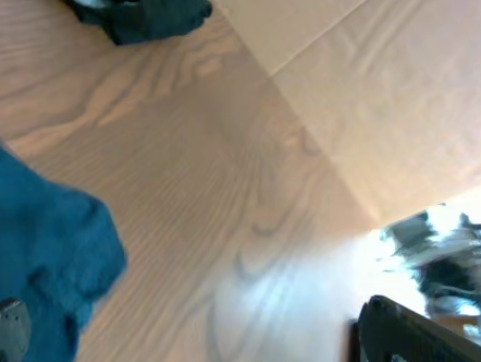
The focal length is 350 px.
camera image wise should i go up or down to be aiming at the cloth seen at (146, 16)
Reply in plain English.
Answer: To aim directly at the cloth seen at (146, 16), the end effector must shift, in its own camera frame, up.
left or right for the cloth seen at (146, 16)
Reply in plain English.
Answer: The cloth seen at (146, 16) is positioned to the gripper's left.
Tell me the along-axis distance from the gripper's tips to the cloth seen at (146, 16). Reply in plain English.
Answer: In the gripper's forward direction, the gap from the tips to the cloth seen at (146, 16) measures 36.2 cm.
